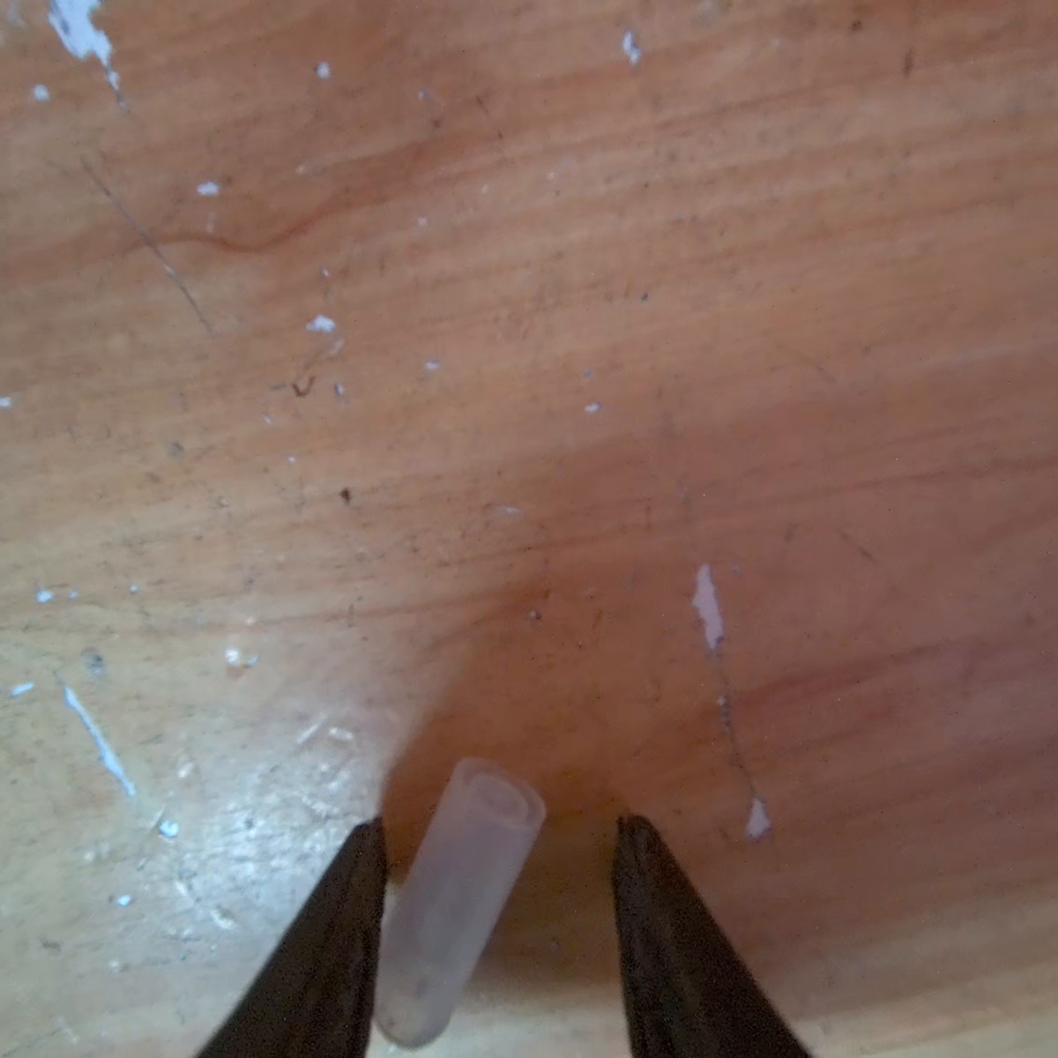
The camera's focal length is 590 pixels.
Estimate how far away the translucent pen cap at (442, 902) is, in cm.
8.9
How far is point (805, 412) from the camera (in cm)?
9.2
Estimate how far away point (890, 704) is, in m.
0.094
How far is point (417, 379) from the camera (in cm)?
9.5
